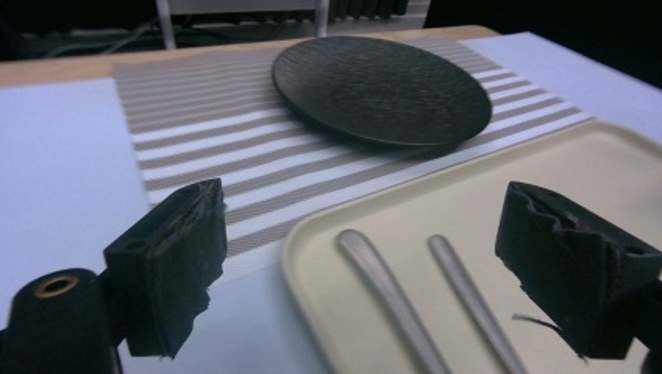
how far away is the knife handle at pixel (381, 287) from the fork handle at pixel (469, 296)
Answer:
about 5.0 centimetres
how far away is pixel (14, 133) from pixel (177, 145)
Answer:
about 11.2 centimetres
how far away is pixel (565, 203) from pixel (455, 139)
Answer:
about 19.8 centimetres
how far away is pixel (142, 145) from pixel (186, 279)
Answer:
about 21.0 centimetres
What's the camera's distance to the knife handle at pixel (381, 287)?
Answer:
about 18.2 centimetres
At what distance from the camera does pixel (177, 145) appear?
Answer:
about 25.3 centimetres
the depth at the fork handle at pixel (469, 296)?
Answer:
about 18.7 centimetres
